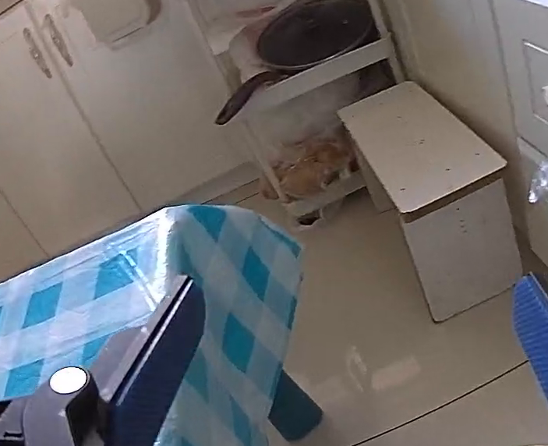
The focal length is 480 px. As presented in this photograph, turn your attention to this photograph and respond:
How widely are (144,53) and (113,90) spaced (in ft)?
0.405

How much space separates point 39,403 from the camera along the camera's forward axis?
76 millimetres

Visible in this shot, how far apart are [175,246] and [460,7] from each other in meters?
0.467

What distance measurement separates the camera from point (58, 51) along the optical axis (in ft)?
3.426

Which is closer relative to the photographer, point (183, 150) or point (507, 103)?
point (507, 103)

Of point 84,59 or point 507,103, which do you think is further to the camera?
point 84,59

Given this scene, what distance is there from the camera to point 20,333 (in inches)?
18.57

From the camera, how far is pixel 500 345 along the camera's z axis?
2.234 feet

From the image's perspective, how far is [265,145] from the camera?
1.046 m

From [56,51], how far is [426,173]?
3.013 ft

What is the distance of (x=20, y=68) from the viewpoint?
1055mm

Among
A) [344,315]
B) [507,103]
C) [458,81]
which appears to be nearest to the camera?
[507,103]

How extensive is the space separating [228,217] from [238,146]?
2.158ft

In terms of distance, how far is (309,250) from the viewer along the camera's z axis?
3.445 feet

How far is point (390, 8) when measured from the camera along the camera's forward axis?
2.796 feet

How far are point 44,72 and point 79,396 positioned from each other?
3.926ft

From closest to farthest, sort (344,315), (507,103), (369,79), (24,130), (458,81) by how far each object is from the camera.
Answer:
(507,103) → (458,81) → (344,315) → (369,79) → (24,130)

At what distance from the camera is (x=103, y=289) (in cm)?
46.4

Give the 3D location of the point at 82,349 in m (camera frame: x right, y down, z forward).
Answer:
(-0.178, 0.119, 0.408)

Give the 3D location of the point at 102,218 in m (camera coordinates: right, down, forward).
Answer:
(-0.493, -0.001, 1.318)

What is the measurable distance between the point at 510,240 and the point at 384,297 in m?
0.261

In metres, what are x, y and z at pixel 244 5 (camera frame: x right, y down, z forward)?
(-0.081, -0.493, 1.028)

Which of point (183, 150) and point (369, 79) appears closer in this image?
point (369, 79)
